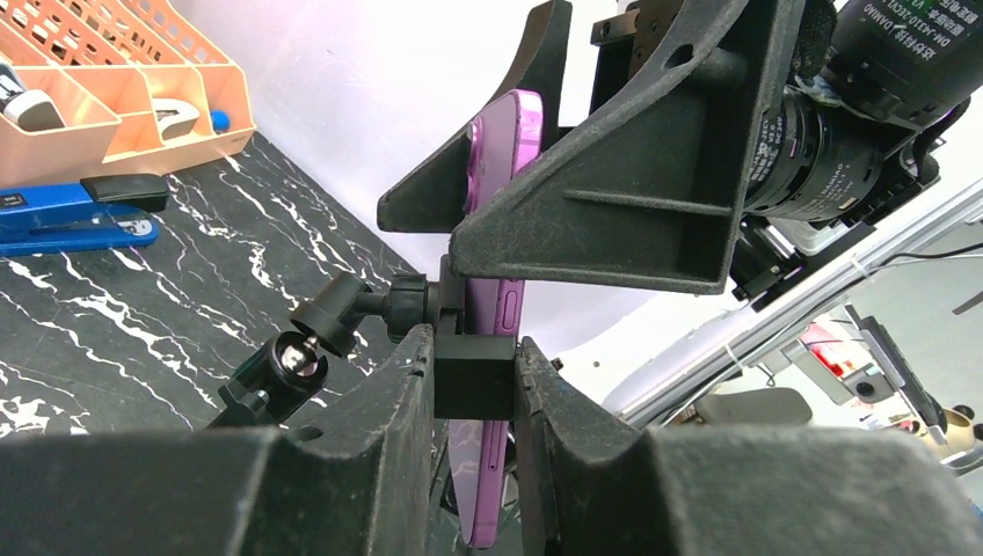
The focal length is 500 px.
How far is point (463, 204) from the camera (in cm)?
20.0
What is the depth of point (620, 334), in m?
0.505
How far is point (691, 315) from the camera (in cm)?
49.7
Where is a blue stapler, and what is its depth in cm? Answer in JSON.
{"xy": [68, 209], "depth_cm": 37.6}
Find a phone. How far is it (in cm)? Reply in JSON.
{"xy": [501, 155], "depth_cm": 14.6}
